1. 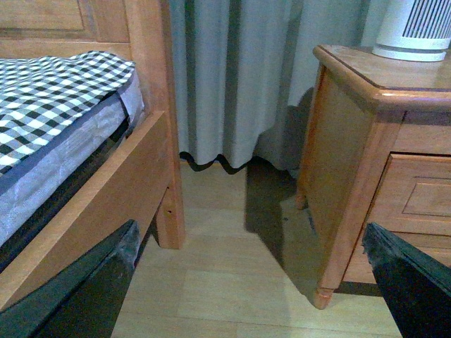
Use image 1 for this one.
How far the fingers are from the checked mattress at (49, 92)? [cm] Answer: about 33.3 cm
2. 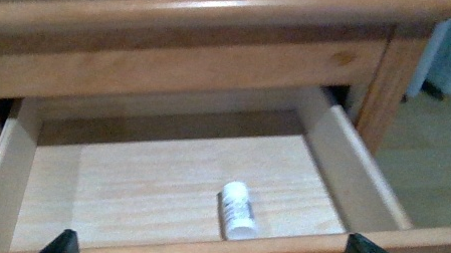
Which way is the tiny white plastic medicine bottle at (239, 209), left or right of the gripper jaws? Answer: right
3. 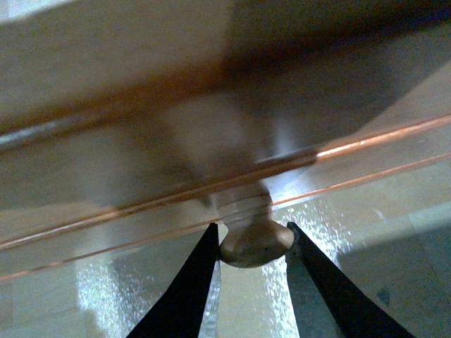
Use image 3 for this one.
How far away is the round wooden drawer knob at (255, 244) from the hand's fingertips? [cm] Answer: about 1.8 cm
